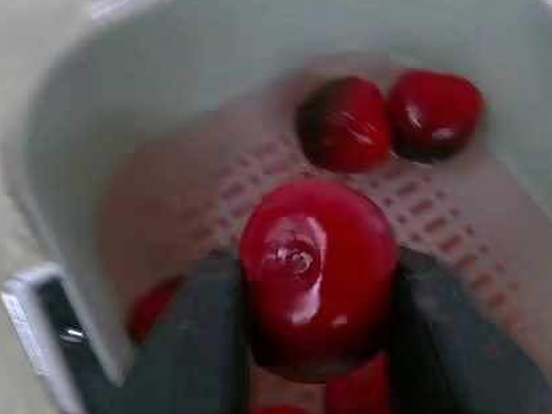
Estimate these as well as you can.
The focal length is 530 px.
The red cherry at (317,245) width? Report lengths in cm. It measures about 2.3 cm.
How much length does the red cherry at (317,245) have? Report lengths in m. That's around 0.034 m.
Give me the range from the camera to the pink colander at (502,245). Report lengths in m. Its depth is about 0.175 m.
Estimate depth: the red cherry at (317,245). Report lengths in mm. Close to 81 mm.
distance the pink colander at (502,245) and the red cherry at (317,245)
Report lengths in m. Estimated: 0.118 m.
